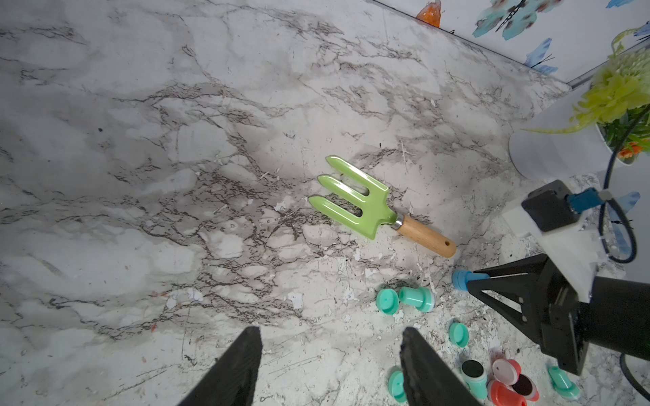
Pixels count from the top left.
the blue stamp at <459, 279> / point <323, 288> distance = 18 centimetres
camera range to the blue stamp at <459, 279> = 29 centimetres
point <80, 187> depth (from camera) = 18 centimetres
depth of point <170, 136> = 21 centimetres
sensor-to-point <323, 288> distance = 24 centimetres
